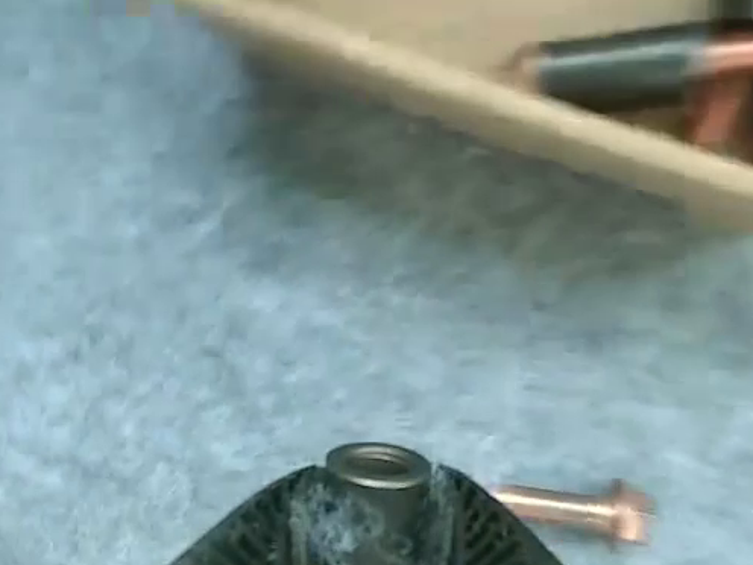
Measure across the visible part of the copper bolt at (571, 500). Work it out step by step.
Actual span ≈ 4.0 cm
Edge pixels: (515, 486), (651, 520)
Span in the image = √((651 − 515)² + (520 − 486)²) = 140 px
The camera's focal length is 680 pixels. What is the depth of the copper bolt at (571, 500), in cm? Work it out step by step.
Distance from the camera = focal length × actual span ÷ span in the image = 680 × 4.0 ÷ 140 = 19.4 cm
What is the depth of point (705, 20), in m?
0.170
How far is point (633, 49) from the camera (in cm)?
15.6
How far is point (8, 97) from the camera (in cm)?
19.6
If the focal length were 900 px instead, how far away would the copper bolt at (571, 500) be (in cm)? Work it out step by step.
Distance from the camera = focal length × actual span ÷ span in the image = 900 × 4.0 ÷ 140 = 25.7 cm
